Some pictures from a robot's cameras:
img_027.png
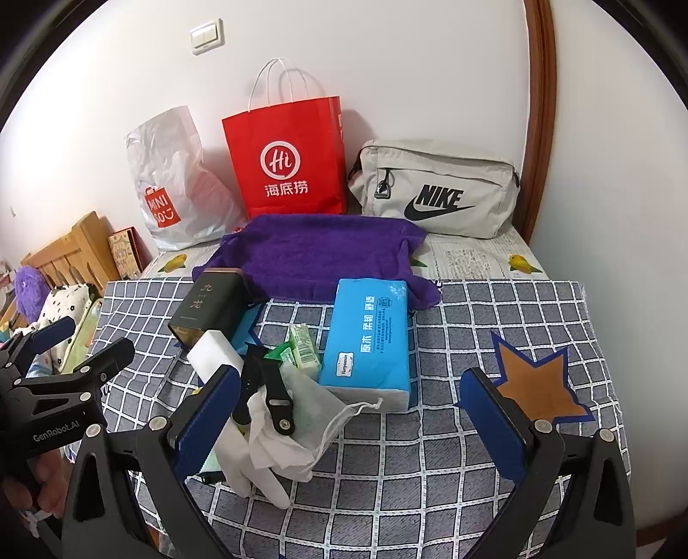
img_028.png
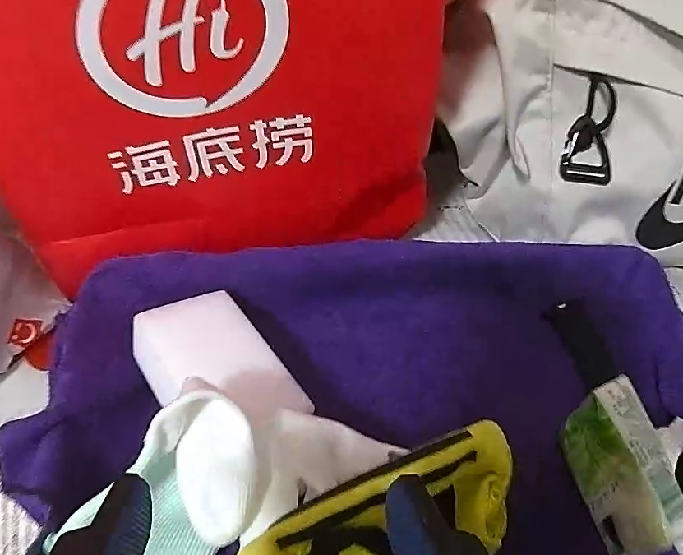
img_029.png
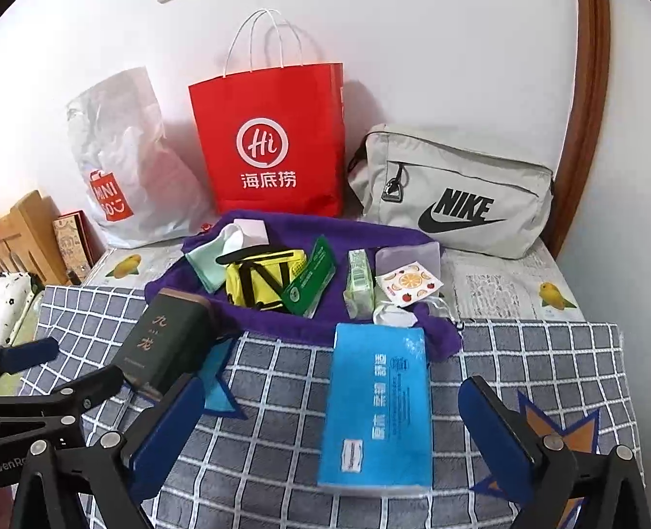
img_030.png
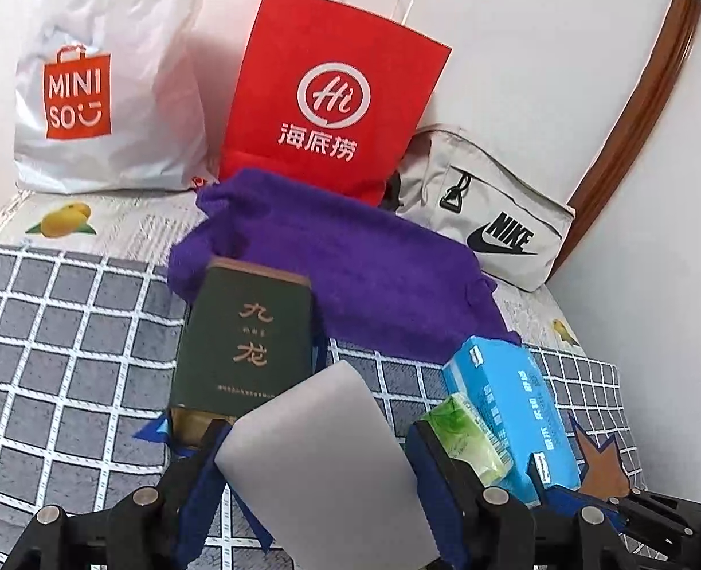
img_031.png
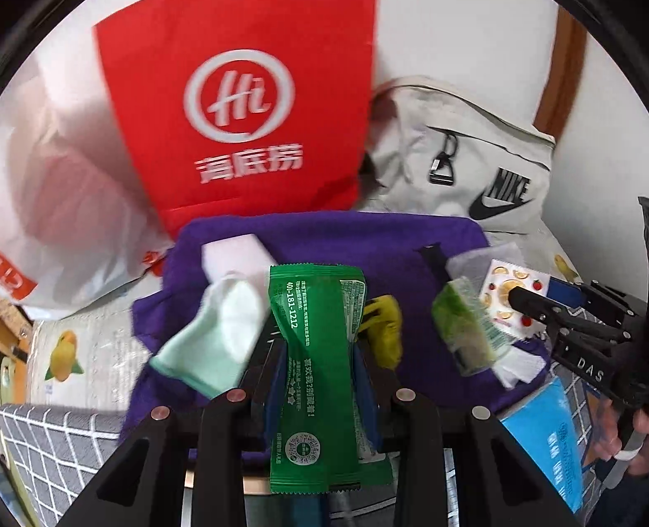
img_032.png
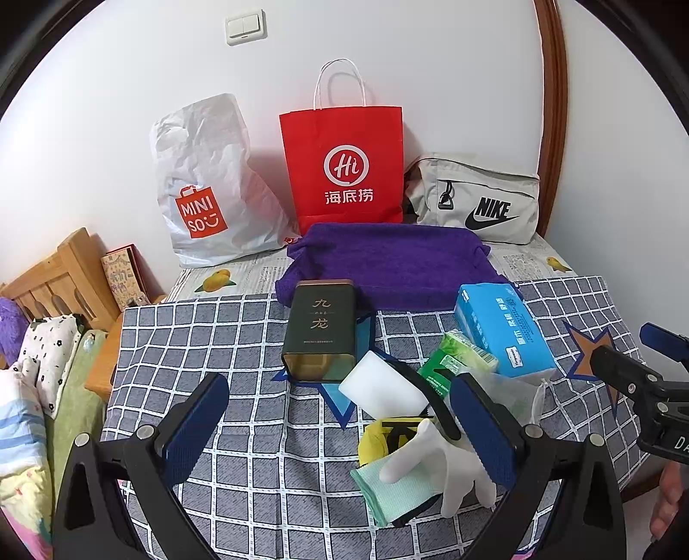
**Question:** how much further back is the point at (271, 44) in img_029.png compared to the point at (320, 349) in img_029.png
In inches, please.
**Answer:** Depth difference is 4.1 inches.

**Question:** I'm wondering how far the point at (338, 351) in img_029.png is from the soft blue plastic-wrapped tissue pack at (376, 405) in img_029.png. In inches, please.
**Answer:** Just about 2.5 inches.

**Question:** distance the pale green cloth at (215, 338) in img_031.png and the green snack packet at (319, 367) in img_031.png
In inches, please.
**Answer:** My estimate is 3.3 inches.

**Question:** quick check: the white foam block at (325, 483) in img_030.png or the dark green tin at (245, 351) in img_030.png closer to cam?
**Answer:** It's the white foam block.

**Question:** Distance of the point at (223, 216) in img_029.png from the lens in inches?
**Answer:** Estimated at 19.9 inches.

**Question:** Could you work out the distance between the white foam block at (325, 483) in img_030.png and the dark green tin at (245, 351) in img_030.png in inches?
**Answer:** That's roughly 4.5 inches.

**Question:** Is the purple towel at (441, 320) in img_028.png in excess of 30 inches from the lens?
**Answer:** no

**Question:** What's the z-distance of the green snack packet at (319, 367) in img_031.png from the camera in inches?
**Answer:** It's about 4.3 inches away.

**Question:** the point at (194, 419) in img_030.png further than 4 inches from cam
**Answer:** yes

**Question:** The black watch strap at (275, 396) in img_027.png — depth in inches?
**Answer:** I'd say 9.1 inches.

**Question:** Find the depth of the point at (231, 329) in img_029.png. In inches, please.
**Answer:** Estimated at 13.7 inches.

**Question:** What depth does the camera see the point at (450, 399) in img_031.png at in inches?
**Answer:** Somewhere near 6.8 inches.

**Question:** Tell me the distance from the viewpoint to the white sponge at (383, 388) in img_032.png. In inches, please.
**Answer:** 9.5 inches, roughly.

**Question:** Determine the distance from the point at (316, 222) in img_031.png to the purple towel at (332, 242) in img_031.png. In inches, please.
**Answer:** My estimate is 1.1 inches.

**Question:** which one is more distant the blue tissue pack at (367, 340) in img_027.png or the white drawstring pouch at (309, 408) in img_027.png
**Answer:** The blue tissue pack, it's more distant.

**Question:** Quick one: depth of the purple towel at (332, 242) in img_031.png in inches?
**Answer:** Close to 10.4 inches.

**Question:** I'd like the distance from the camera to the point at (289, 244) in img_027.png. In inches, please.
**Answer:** That's 20.3 inches.

